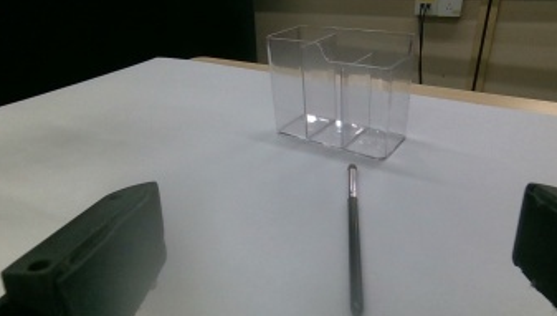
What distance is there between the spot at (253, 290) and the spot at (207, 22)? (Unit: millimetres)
approximately 1501 millimetres
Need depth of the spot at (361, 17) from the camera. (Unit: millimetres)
approximately 1547 millimetres
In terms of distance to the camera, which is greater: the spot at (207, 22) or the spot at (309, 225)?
the spot at (207, 22)
